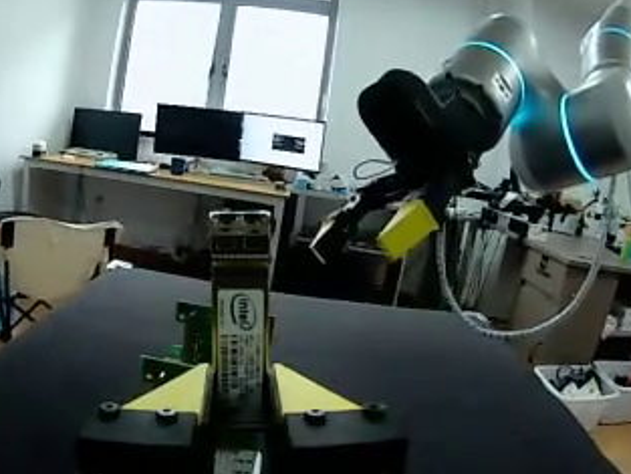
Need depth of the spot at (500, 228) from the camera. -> 2.30 metres.
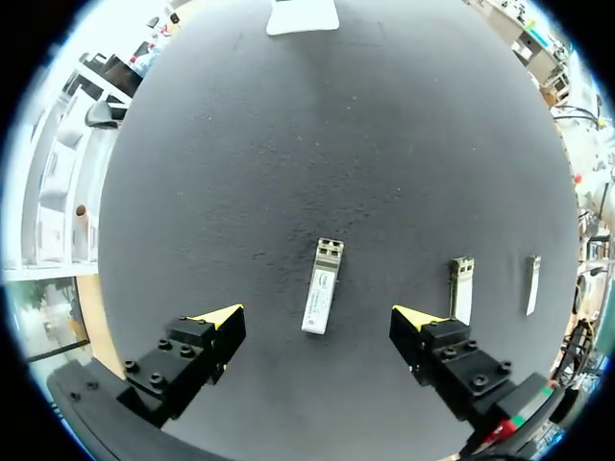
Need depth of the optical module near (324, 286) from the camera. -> 0.11 metres.
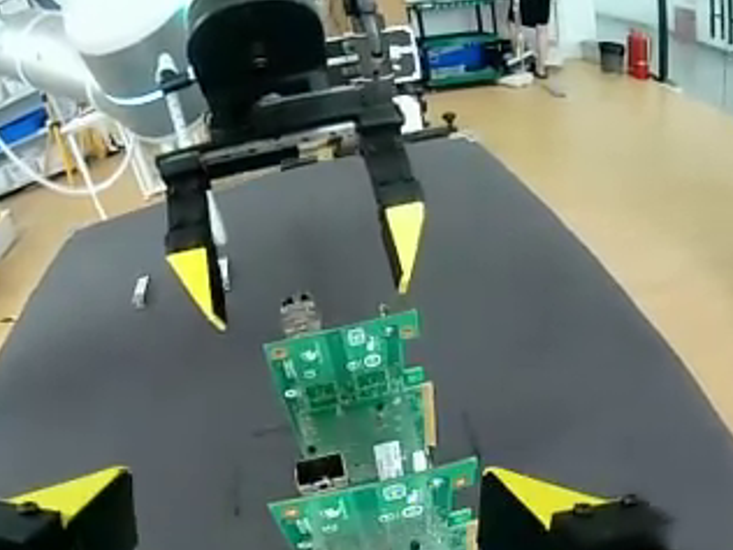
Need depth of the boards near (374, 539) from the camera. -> 0.15 metres.
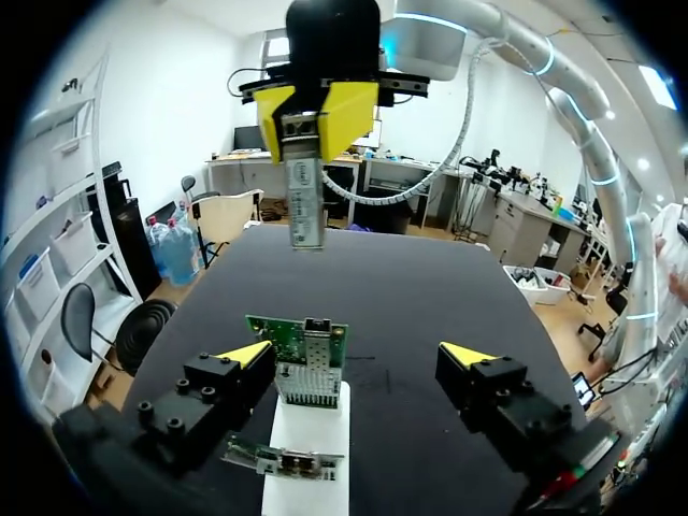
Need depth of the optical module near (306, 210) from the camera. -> 0.09 metres.
